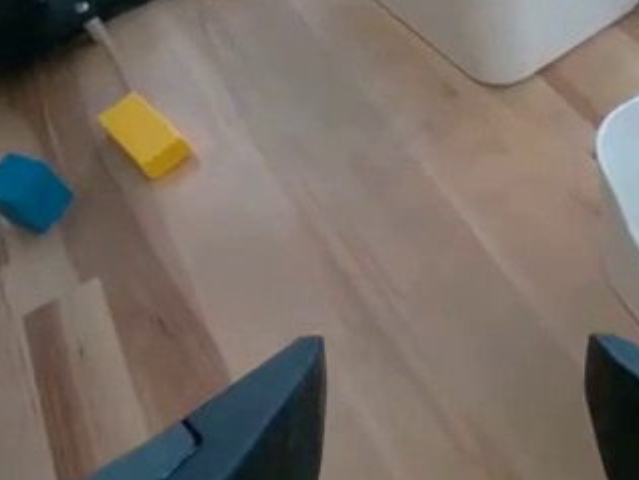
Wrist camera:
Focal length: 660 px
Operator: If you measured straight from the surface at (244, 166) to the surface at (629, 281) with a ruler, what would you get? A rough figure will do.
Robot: 0.22 m.
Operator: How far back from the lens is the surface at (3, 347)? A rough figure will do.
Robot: 0.36 m.
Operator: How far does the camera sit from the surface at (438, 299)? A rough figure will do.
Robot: 0.31 m.
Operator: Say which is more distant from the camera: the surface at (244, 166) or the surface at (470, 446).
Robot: The surface at (244, 166).
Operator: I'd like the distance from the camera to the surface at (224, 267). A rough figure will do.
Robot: 0.35 m.
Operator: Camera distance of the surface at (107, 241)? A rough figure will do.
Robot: 0.38 m.
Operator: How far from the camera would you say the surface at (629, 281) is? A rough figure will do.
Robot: 0.26 m.
